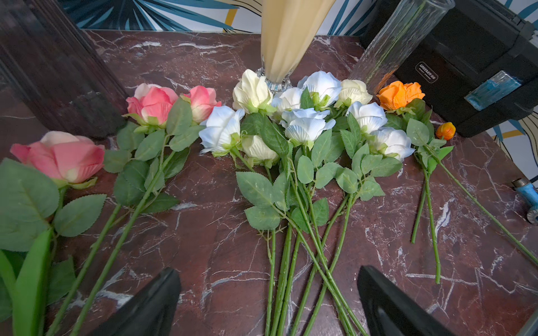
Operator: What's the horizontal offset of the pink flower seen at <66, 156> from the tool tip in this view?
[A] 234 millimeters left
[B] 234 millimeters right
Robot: A
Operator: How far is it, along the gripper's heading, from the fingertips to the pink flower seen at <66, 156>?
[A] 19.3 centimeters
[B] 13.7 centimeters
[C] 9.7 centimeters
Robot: B
